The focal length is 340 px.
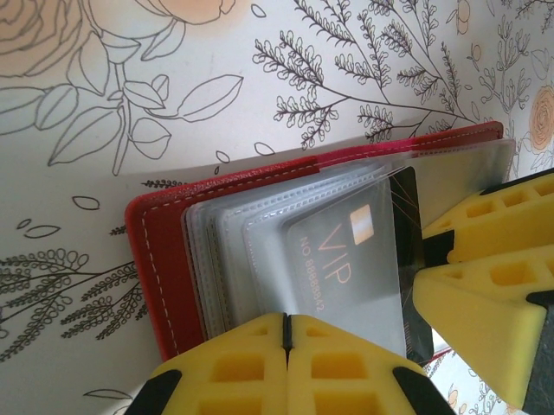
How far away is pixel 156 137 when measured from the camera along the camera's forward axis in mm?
81

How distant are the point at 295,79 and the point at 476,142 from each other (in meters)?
0.096

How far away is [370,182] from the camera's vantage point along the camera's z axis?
0.105 meters

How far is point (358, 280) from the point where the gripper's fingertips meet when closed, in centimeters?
2.9

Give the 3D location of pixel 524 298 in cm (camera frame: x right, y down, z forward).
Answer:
(6.1, 2.3, 8.3)

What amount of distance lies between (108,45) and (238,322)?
0.235 ft

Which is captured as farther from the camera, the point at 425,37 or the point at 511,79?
the point at 511,79

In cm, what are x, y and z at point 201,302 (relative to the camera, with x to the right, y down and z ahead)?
(-2.0, 2.4, 8.6)

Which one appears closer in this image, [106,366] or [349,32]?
[106,366]

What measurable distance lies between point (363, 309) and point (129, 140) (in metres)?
0.086

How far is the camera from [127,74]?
0.075m

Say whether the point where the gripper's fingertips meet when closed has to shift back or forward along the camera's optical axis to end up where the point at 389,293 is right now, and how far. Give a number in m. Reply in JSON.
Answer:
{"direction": "forward", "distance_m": 0.023}

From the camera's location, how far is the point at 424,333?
0.131m

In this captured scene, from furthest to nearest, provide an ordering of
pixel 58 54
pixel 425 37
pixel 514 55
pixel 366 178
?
pixel 514 55 → pixel 425 37 → pixel 366 178 → pixel 58 54

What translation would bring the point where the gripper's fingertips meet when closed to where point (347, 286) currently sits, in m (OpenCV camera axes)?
(0.019, -0.010, 0.011)

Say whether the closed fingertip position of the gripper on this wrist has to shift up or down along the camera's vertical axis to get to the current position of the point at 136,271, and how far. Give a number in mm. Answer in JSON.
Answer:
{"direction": "up", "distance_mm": 18}

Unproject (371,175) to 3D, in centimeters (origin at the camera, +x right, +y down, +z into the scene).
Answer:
(2.9, -1.0, 10.5)

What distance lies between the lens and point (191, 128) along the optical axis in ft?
0.280

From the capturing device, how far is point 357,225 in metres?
0.104

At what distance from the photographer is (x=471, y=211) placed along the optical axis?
0.133m

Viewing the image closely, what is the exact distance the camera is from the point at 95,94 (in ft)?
0.238

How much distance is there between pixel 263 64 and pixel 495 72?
133mm

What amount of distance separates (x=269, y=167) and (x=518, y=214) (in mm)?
87

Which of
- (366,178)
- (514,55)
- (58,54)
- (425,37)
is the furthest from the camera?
(514,55)

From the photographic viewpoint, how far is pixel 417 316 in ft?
0.418

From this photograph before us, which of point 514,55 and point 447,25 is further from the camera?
point 514,55
